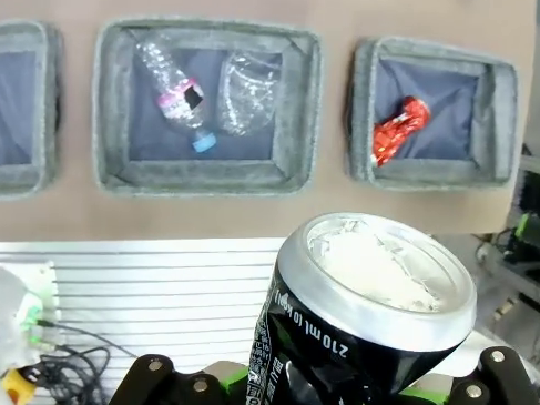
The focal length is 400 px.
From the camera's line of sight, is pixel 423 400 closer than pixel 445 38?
Yes

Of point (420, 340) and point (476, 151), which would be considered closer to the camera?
point (420, 340)

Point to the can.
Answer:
(362, 333)

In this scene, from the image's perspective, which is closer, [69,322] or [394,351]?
[394,351]

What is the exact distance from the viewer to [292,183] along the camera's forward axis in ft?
1.857

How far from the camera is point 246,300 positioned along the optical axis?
32.13 inches

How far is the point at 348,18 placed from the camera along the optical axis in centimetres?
56.4

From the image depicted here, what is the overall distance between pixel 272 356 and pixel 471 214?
29.23 inches

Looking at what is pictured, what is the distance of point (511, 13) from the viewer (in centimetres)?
62.4

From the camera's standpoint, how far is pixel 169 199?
0.579 m

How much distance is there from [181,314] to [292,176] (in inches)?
15.77

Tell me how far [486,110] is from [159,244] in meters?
0.643

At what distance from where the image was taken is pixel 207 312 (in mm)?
802

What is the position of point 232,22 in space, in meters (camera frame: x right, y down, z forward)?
(-0.047, -0.218, 0.455)

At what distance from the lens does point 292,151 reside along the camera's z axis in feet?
1.892

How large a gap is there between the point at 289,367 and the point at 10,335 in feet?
2.326

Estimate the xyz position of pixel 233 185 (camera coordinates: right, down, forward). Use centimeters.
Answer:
(-5.2, -2.4, 56.9)

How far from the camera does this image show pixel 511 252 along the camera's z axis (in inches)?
68.11
